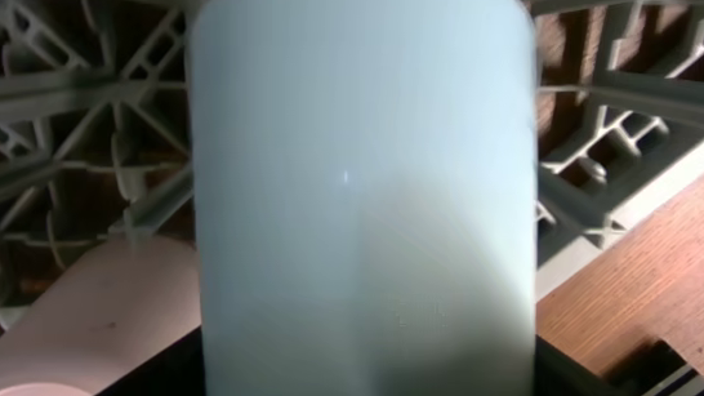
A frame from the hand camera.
**Say the depth of the surface at (569, 386).**
6.7 cm.

**Please report the distance between the lens and the surface at (362, 88).**
6.3 cm.

**Is it the case that the surface at (185, 94) lies farther from the camera than the surface at (199, 88)? Answer yes or no.**
Yes.

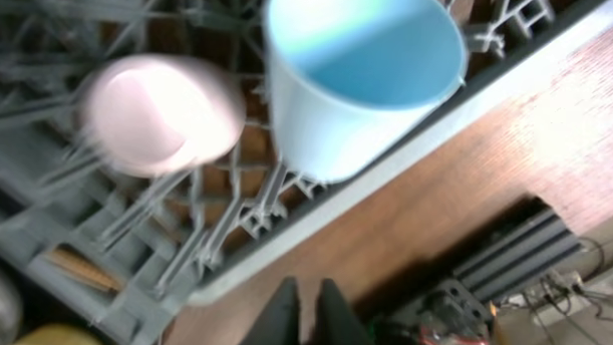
**Say the depth of the surface at (368, 286).**
34.7 cm.

**Please report the distance between the lens and the surface at (411, 141).**
25.8 cm.

**Is it the case that the surface at (195, 276) lies farther from the camera than the surface at (234, 137)? Answer yes or no.**
Yes.

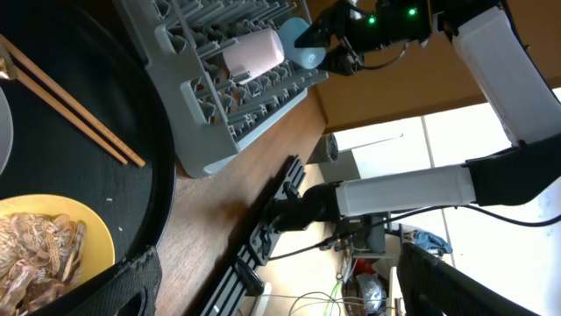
**Say the depth of the surface at (502, 241).**
283.4 cm.

**Please report the distance between the lens and the surface at (109, 290).**
6.8 cm.

**Is it the case that the surface at (168, 193) lies farther from the camera than the surface at (310, 40)? Answer yes or no.**
No.

